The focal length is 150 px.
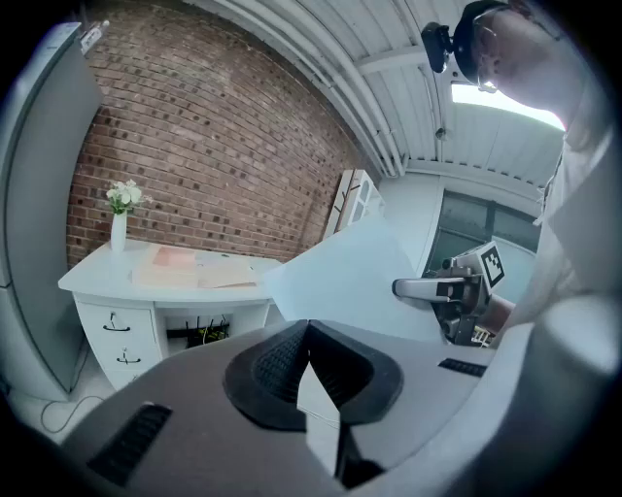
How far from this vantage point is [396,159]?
1.859 meters

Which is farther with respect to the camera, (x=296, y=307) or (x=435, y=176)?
(x=435, y=176)

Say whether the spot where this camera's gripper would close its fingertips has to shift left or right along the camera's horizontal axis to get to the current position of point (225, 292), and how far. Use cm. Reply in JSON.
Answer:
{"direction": "left", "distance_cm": 34.2}

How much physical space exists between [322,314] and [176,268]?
0.707 metres

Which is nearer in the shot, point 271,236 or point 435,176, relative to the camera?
point 271,236

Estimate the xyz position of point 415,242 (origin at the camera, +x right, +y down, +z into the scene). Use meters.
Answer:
(1.727, -0.088, 2.060)

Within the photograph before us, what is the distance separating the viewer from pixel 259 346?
63mm

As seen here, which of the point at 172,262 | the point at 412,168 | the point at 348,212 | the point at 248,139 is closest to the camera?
the point at 172,262

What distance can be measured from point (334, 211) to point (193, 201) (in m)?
1.368

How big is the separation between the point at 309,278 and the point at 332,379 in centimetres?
13.5

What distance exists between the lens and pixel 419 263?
77.95 inches

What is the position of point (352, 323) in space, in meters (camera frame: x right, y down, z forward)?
(0.062, 0.107, 0.188)

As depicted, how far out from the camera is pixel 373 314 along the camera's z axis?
0.189 m

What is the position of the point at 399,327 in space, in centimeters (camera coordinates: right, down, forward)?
(13.6, 12.0, 18.2)

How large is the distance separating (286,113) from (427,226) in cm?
248.0

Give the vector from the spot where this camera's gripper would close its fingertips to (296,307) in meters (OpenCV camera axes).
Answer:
(-0.024, 0.029, 0.085)

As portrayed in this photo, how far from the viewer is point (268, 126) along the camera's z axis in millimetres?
956

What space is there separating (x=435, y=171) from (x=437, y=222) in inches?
37.48

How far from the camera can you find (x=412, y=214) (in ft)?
7.035

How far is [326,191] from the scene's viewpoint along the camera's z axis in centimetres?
161.4

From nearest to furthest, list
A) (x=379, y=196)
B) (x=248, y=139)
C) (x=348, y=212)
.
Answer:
(x=248, y=139)
(x=348, y=212)
(x=379, y=196)

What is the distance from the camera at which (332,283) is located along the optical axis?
198 mm

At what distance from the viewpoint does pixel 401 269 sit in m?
0.200

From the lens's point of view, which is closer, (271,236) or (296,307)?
(296,307)

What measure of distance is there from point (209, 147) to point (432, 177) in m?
3.198

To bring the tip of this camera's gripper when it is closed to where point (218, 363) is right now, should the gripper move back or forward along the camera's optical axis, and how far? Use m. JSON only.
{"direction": "back", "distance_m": 0.065}

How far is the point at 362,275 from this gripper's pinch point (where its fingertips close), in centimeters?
11.3
